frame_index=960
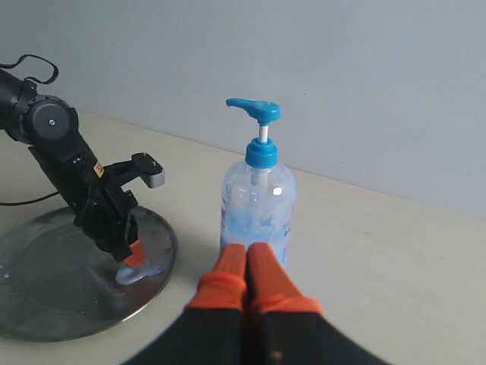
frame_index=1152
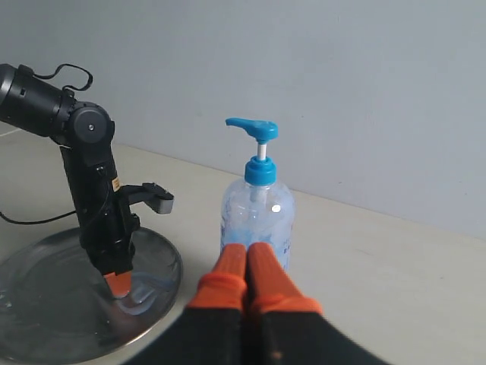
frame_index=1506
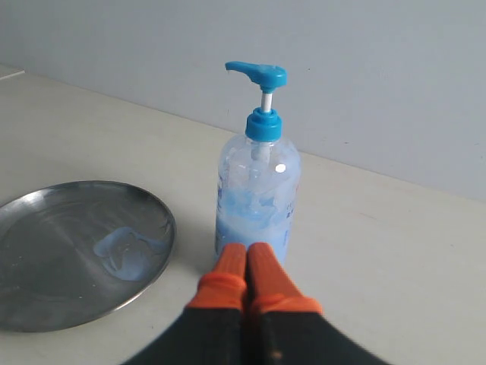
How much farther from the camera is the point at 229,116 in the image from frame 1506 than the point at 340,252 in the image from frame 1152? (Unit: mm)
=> 163 millimetres
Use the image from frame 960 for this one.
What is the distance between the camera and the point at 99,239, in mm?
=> 452 millimetres
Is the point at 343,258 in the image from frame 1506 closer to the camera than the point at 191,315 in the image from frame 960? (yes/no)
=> no
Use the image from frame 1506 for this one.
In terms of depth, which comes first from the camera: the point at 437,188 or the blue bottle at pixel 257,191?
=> the blue bottle at pixel 257,191
